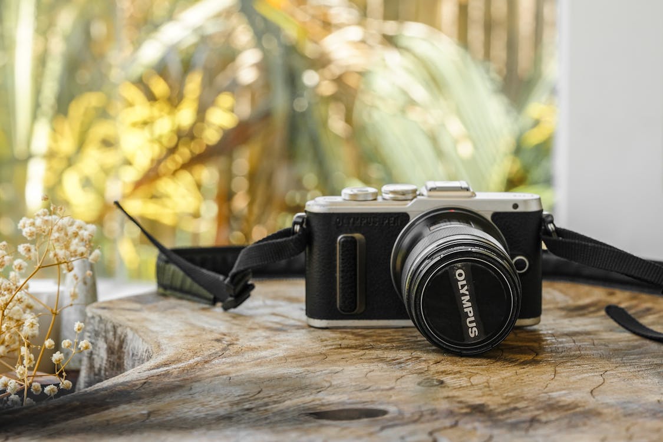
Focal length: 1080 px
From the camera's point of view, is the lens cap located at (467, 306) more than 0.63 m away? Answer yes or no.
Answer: no
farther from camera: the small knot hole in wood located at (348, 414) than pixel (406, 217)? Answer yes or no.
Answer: no
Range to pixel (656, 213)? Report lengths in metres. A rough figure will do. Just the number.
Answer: 0.71
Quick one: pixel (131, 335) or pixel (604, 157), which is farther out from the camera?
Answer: pixel (604, 157)
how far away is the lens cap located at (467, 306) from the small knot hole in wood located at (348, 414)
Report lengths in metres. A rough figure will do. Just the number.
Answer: 0.09
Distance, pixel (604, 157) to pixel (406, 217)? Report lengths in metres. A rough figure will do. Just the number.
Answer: 0.23
